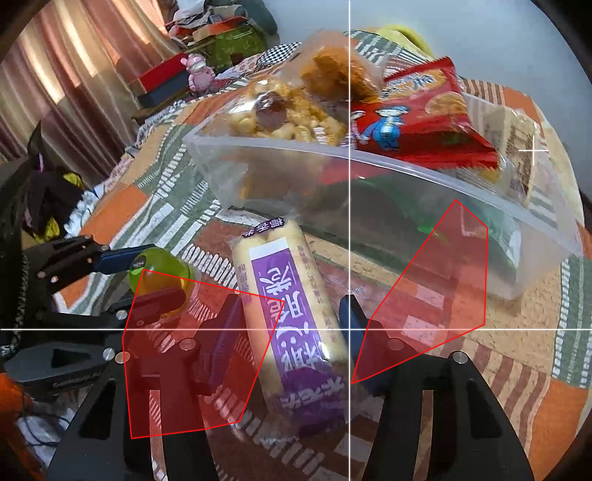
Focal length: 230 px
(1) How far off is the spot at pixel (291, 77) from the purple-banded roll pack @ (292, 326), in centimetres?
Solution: 14.5 cm
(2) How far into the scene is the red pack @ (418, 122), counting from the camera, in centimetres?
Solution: 8.1 cm
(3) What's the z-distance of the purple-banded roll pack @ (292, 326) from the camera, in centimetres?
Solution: 9.6 cm
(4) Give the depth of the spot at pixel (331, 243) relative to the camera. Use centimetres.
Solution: 14.8 cm
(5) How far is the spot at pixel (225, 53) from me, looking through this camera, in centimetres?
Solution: 102.0 cm
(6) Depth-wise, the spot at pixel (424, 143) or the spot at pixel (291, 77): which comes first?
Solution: The spot at pixel (424, 143)
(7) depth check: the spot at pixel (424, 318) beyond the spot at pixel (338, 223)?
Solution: No
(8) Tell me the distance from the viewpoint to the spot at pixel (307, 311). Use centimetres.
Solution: 9.9 cm
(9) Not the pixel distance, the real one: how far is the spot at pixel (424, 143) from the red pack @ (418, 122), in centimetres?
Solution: 1.0 cm
